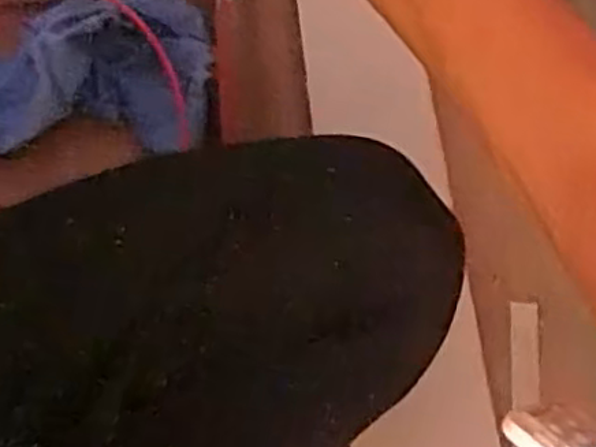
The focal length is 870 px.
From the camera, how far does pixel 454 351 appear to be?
590 millimetres

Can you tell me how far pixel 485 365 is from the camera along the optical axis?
0.582 meters

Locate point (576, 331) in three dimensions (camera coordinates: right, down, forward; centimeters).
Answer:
(18.4, 7.1, 56.7)

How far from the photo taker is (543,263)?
0.585 meters

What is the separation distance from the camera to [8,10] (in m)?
0.723

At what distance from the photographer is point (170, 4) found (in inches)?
26.25

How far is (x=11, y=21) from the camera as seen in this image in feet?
2.380

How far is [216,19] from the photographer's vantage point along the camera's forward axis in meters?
0.657

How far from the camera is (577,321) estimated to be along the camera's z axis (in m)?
0.568

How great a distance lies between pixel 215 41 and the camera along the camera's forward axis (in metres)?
0.670
